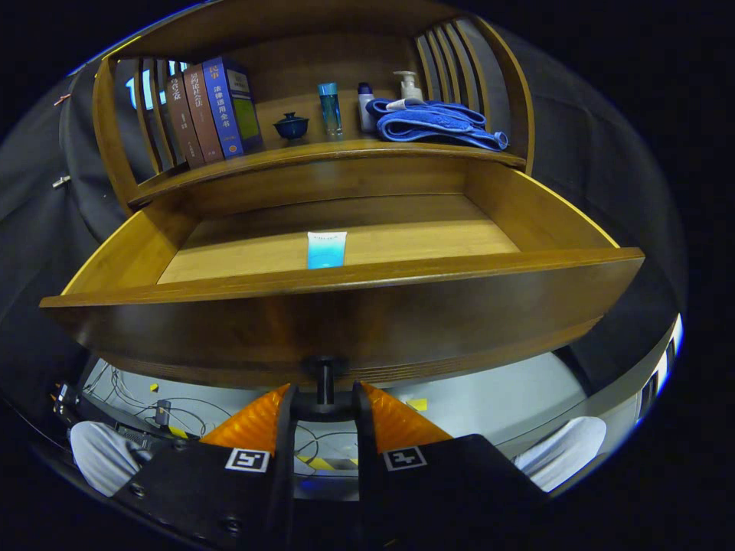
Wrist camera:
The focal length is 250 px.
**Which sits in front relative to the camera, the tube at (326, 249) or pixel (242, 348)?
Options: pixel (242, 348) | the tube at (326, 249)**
pixel (242, 348)

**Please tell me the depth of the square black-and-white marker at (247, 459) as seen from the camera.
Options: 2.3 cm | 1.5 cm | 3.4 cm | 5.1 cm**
5.1 cm

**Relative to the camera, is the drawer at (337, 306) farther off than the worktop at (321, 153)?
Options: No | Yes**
No

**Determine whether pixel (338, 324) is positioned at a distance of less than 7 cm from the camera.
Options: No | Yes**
No

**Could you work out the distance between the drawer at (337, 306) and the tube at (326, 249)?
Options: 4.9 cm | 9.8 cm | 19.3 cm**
19.3 cm

